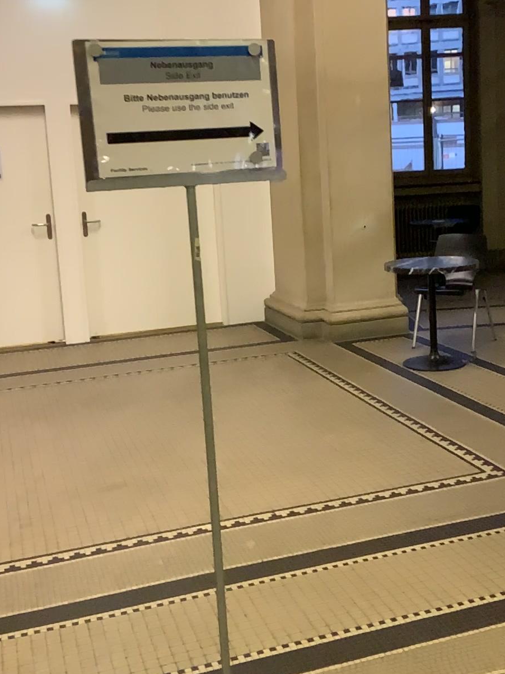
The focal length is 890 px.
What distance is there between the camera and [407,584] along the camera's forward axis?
121 inches

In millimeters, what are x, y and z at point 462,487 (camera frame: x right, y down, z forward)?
(910, 651, 3871)

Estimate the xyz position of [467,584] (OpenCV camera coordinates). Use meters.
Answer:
(0.72, 0.83, 3.03)

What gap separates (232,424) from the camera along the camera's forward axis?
5013 millimetres

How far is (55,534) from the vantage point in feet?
12.1

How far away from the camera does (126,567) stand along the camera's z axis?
3342 millimetres

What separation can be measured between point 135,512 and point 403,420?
67.2 inches

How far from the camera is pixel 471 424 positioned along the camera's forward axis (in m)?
4.69

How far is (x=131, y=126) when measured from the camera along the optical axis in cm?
199

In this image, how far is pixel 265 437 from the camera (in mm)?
4790

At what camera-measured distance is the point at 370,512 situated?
369 cm

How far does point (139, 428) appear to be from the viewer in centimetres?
499

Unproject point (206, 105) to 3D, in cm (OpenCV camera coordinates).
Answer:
(-11, -53, 203)

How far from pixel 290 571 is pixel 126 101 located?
1.87 m
